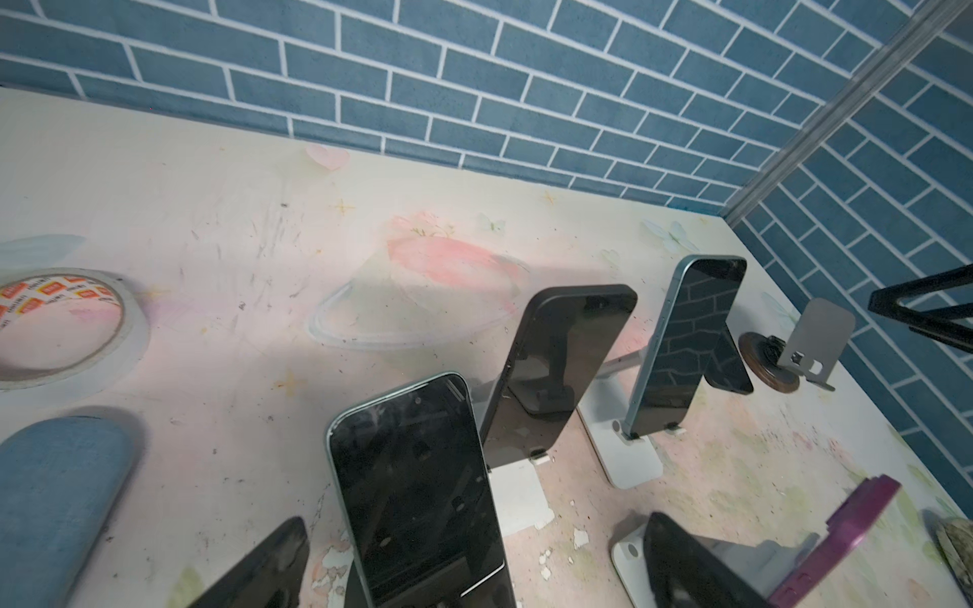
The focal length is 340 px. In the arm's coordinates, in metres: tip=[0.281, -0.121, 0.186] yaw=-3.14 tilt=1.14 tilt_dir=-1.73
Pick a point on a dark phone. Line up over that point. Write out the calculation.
Dark phone: pixel (416, 484)
Where the gripper would land: (413, 562)
Error right in the image ≈ -0.005 m
Error up in the image ≈ 0.027 m
Image right, in the arm's axes = (cos(yaw), sin(yaw)) = (cos(-3.14), sin(-3.14)) = (-1.000, -0.002)
Image up, in the arm's axes = (-sin(yaw), cos(yaw)) = (0.002, -1.000)
Move = error right * image right + error up * image up = -0.005 * (-1.000, -0.002) + 0.027 * (0.002, -1.000) = (0.005, -0.027) m
New position = tip + move = (0.281, -0.121) + (0.005, -0.027) = (0.286, -0.148) m
Length of the move = sqrt(0.005^2 + (-0.027)^2) = 0.027 m
Lined up to begin with (within 0.02 m)? 0.027 >= 0.02, so no
